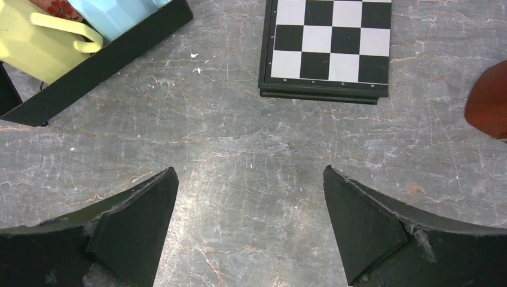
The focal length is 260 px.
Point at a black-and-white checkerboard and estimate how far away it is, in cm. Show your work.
Position in the image: (330, 47)
Endpoints: (274, 39), (389, 44)
Apparent span = sqrt((389 - 274)^2 + (44 - 39)^2) = 115 px
Real span ≈ 14.2 cm
Depth = focal length * real span / apparent span = 260 * 14.2 / 115 = 32.1 cm
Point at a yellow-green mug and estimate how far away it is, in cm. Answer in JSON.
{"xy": [45, 48], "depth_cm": 30.3}
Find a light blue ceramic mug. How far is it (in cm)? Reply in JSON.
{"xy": [113, 15], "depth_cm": 29.1}
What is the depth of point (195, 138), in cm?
36.4
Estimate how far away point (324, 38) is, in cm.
32.4
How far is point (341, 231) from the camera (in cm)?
12.0
